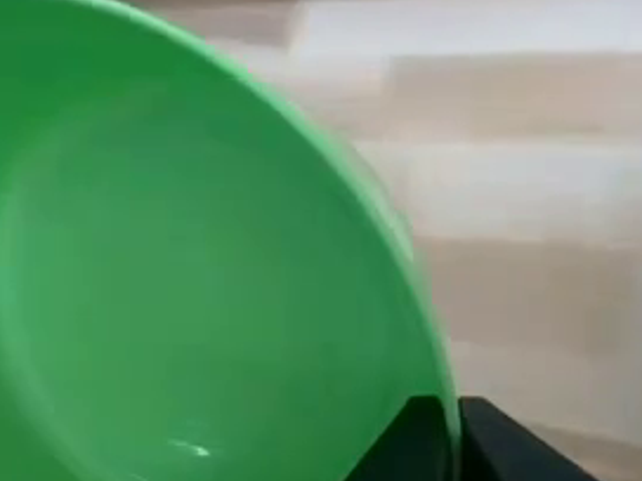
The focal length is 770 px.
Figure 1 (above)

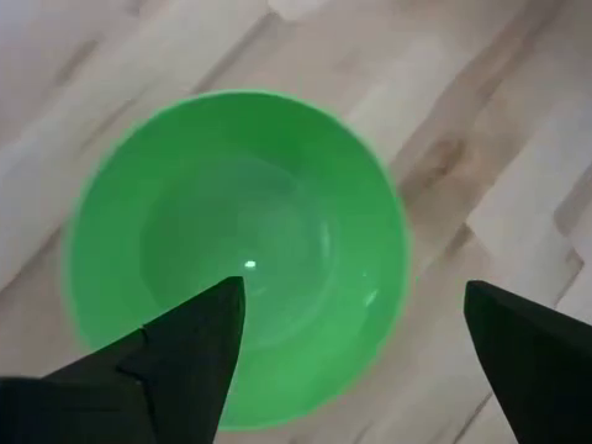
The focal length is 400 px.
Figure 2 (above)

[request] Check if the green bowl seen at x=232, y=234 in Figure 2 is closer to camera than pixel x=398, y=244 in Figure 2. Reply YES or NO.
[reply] NO.
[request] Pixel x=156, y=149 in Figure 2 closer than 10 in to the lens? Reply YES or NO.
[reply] YES.
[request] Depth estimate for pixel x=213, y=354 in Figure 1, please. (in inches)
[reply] 6.0
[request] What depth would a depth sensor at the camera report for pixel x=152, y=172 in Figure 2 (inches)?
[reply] 6.1
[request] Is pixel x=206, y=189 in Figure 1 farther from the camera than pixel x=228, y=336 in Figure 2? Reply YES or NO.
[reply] YES.
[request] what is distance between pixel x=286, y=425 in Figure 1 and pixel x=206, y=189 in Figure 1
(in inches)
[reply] 1.9
